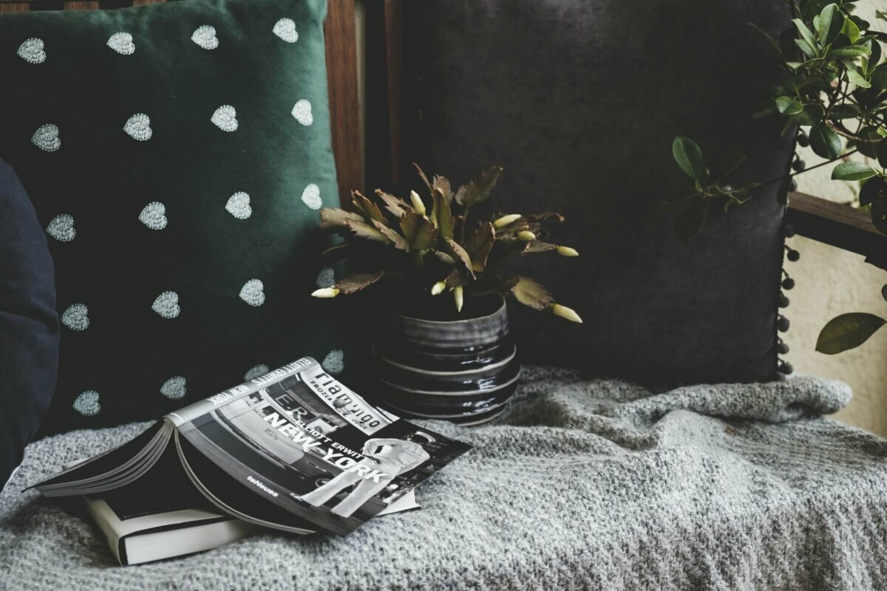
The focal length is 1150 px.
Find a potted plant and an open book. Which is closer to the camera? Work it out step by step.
Potted plant: at (443, 293), depth: about 114.8 cm
Open book: at (276, 453), depth: about 100.6 cm
Depths: 100.6 < 114.8
Answer: open book
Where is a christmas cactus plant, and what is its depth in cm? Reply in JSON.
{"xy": [443, 245], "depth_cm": 112.9}
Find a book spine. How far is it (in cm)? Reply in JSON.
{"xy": [239, 391], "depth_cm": 104.5}
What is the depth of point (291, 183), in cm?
114.0
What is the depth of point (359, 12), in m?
1.331
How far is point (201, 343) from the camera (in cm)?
111.4
